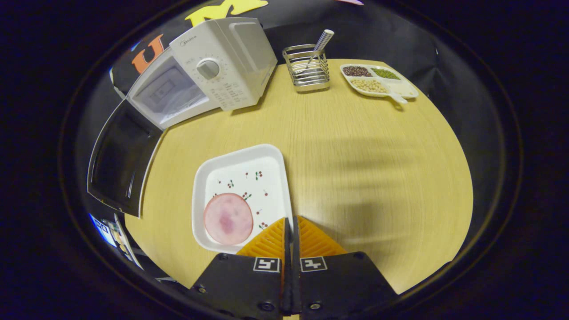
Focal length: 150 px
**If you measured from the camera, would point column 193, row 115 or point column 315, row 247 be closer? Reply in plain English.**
Point column 315, row 247 is closest.

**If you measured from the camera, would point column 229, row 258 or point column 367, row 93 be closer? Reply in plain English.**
Point column 229, row 258 is closest.

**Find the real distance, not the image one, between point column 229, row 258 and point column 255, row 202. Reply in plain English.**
Best guess: 11.1 cm.

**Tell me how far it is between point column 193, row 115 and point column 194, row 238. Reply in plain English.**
Roughly 34.4 cm.

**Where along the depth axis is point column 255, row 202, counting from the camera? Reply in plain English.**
Its depth is about 17.3 cm.

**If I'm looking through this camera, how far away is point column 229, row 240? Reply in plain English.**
About 15.0 cm.

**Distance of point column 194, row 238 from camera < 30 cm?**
yes

